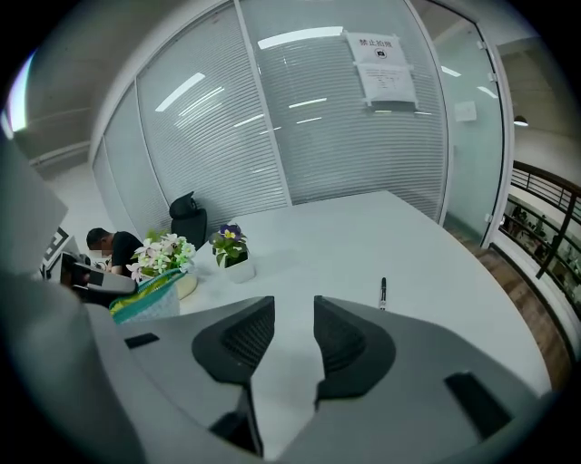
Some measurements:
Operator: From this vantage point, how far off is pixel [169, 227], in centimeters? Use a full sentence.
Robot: The distance from the camera to pixel [169, 227] is 112.9 cm.
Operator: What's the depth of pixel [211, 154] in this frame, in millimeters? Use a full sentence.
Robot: Pixel [211, 154] appears at a camera distance of 746 mm.
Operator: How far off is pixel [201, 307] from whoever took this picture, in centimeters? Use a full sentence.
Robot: Seen from the camera, pixel [201, 307] lies at a depth of 29.1 cm.
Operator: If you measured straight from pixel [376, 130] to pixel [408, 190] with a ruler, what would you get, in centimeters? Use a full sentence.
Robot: The 3D distance between pixel [376, 130] and pixel [408, 190] comes to 41.9 cm.
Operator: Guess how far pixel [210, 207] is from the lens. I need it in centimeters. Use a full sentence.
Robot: The z-distance from the camera to pixel [210, 207] is 94.2 cm.
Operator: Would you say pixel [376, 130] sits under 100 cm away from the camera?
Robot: Yes
